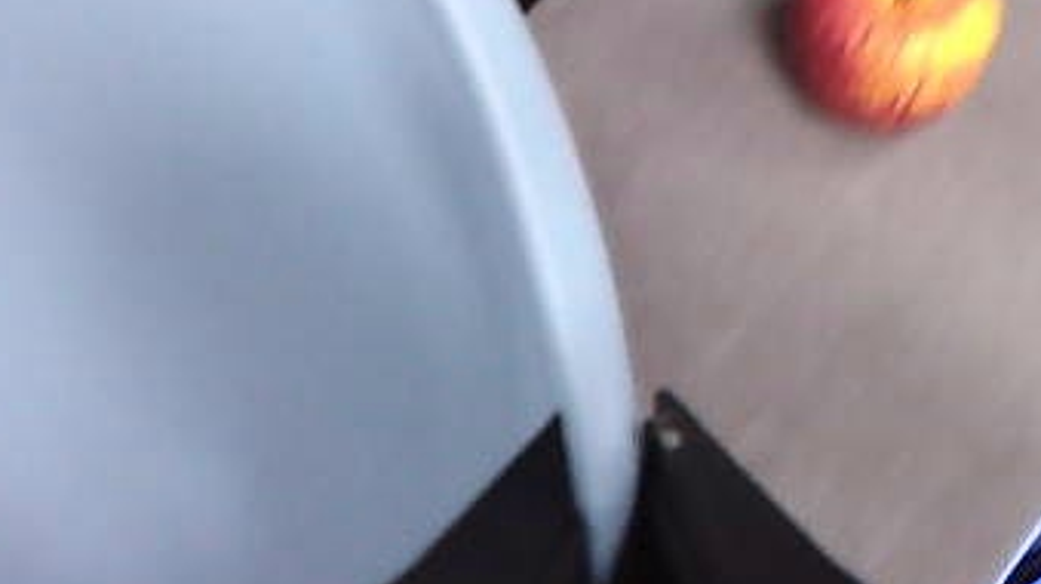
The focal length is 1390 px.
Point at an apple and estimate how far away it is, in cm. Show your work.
Location: (895, 1)
Edge pixels: (787, 15), (1002, 15)
Size in pixels = 1002 − 787 = 215 px
Real size ≈ 7.3 cm
Distance from the camera = focal length × real size ÷ size in pixels = 1390 × 7.3 ÷ 215 = 47.2 cm
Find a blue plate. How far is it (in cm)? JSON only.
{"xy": [112, 232], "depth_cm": 18.1}
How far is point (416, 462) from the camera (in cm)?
15.5
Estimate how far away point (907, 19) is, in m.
0.466
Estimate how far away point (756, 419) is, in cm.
46.7
